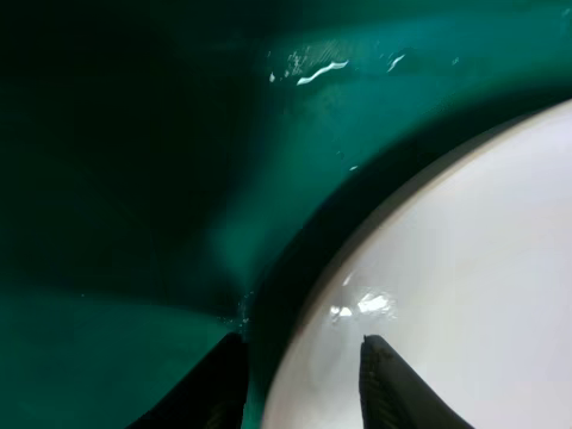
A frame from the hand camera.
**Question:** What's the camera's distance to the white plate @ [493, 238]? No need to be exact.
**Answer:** Approx. 0.10 m

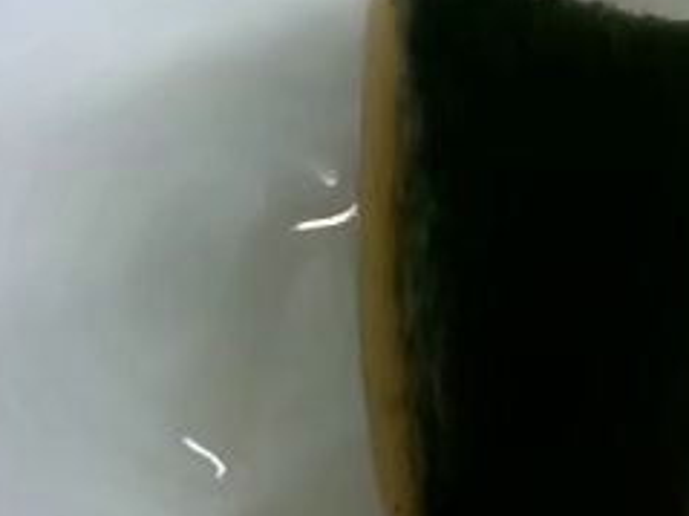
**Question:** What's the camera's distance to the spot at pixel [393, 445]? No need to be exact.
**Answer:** Approx. 0.09 m

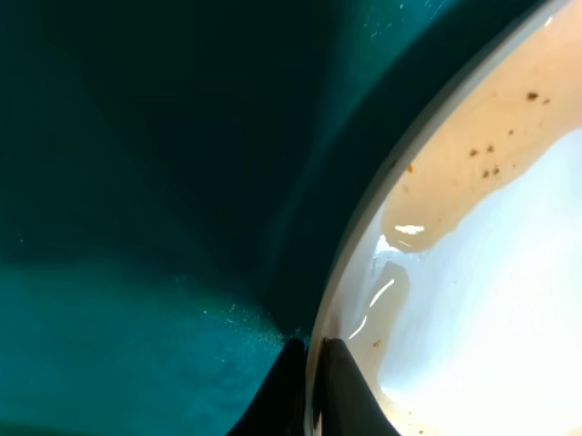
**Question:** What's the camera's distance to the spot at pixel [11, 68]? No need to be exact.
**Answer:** Approx. 0.07 m

